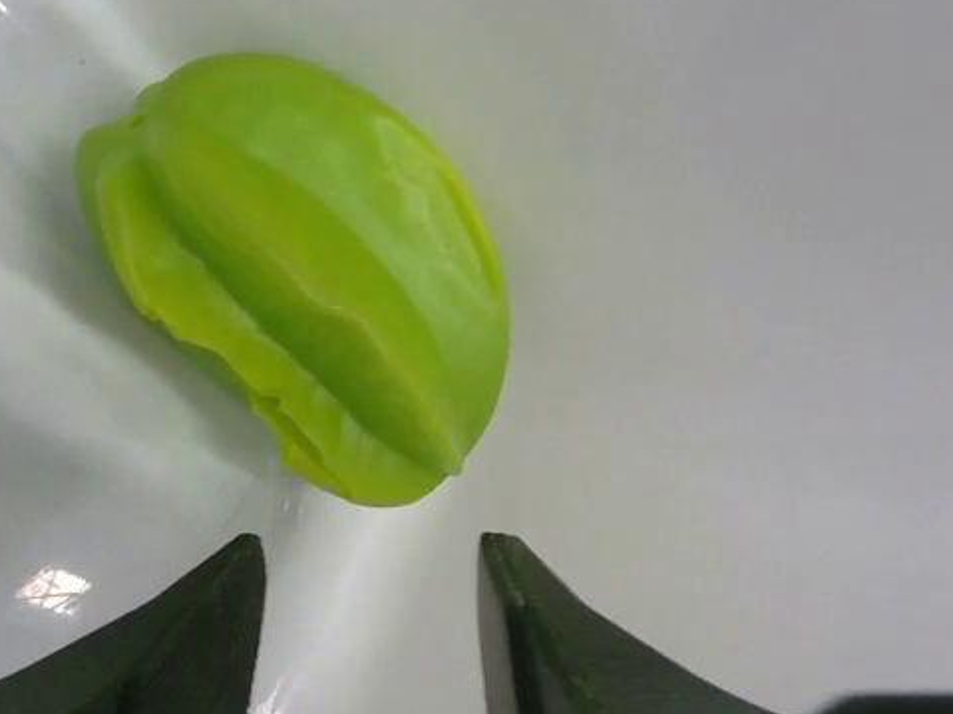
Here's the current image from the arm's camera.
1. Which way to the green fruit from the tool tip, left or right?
It's left for the green fruit.
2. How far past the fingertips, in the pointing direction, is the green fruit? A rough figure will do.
3 centimetres from the fingertips.
